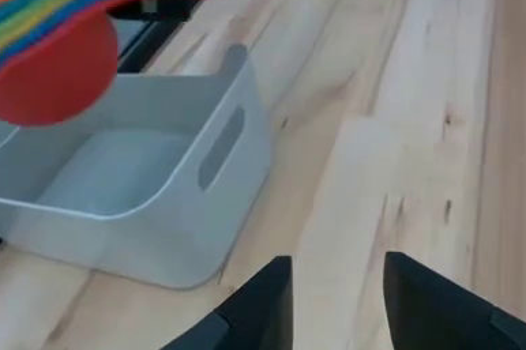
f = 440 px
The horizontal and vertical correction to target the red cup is 4.9 inches to the left and 1.4 inches up.
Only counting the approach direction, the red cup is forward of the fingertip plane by 4.5 inches.
